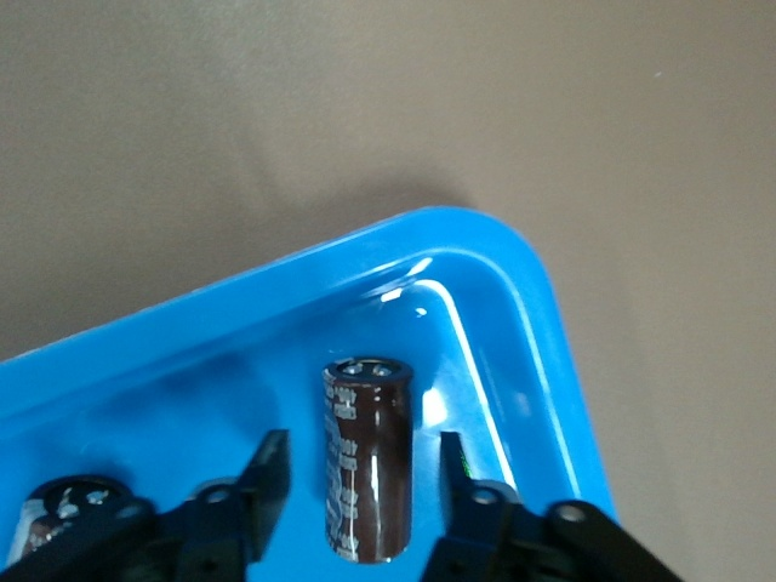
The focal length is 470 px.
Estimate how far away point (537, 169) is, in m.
0.168
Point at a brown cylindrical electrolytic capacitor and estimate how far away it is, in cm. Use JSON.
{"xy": [366, 467], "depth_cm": 14.0}
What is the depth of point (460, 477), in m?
0.130
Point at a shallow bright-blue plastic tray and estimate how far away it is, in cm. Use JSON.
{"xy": [534, 315], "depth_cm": 14.0}
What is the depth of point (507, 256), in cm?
13.6
